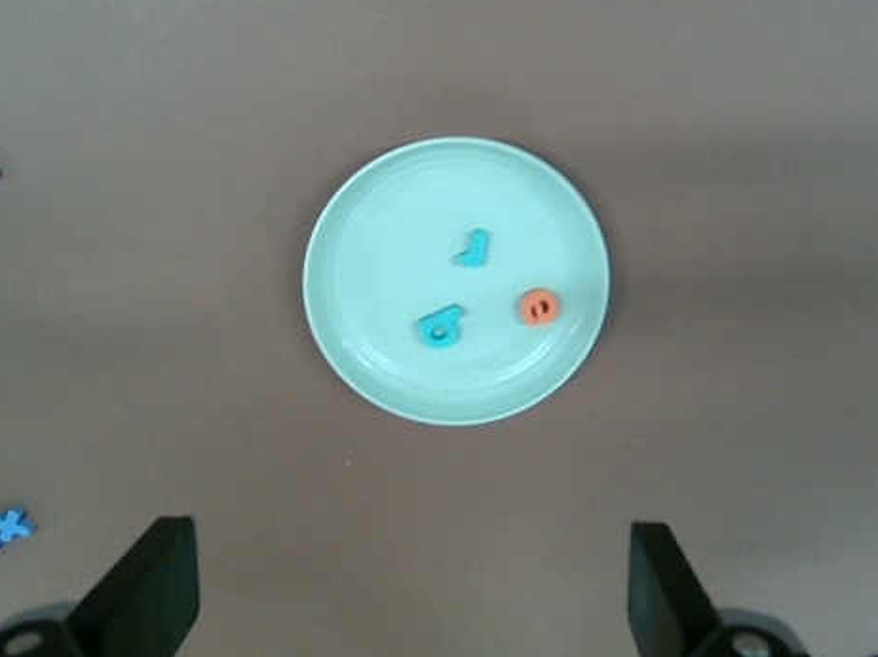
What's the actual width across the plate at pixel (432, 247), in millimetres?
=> 201 millimetres
